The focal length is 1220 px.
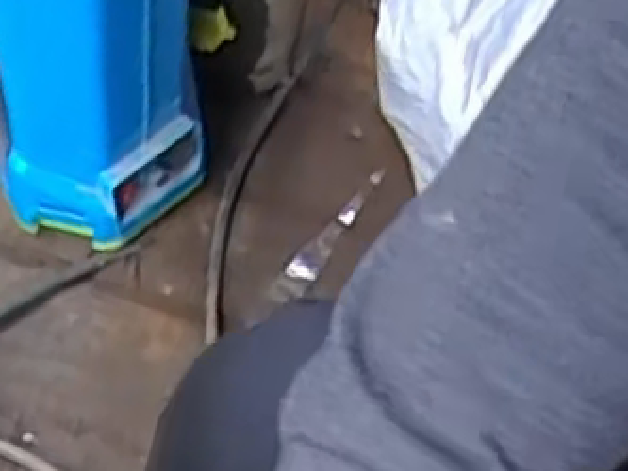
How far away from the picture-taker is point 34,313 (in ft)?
3.120

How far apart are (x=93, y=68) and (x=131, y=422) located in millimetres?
273

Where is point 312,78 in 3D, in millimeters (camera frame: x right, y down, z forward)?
(-3, -142, 1104)

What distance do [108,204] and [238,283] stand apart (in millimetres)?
132

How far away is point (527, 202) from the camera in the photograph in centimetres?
25.3

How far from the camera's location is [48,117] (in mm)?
874

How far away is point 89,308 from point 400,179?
1.030 feet

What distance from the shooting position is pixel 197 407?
14.30 inches

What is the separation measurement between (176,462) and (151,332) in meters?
0.605

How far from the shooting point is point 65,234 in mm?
992

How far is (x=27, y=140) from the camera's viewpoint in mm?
900

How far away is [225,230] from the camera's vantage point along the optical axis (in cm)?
101.5

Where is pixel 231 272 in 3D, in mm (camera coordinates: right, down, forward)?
(-70, 30, 1013)

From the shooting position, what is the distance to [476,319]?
0.249 m

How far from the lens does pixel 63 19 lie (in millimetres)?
775

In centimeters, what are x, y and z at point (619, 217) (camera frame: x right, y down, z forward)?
(6.1, -0.4, 25.3)
